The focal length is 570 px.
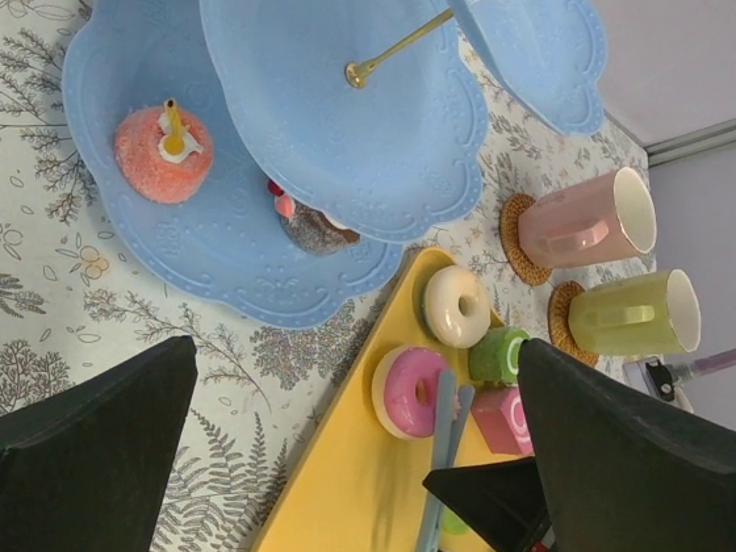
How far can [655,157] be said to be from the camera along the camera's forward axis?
3.083 ft

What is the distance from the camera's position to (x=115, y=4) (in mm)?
318

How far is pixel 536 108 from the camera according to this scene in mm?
231

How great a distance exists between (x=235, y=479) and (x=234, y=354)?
2.95 inches

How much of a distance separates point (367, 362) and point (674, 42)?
0.602 meters

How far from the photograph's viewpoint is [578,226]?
1.687ft

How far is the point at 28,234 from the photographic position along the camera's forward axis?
0.939 feet

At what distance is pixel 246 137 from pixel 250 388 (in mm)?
172

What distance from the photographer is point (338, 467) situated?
38.6 cm

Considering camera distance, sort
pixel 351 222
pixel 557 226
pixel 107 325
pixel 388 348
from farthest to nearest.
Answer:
pixel 557 226
pixel 388 348
pixel 107 325
pixel 351 222

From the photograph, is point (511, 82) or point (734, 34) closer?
point (511, 82)

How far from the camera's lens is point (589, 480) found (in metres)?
0.103

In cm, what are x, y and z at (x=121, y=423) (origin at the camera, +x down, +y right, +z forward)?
(2.7, -4.6, 10.4)

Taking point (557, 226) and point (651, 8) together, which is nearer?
point (557, 226)

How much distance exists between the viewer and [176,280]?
322mm

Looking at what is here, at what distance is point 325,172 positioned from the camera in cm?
28.6

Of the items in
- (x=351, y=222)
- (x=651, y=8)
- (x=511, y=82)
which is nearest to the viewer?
(x=511, y=82)

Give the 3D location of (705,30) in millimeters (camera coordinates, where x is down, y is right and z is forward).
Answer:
(-300, 412, 686)

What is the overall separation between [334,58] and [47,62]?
158 mm

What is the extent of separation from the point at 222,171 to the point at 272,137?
115mm

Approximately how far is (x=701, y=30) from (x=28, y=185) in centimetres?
75.0

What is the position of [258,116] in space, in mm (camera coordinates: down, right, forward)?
(-73, -50, 257)
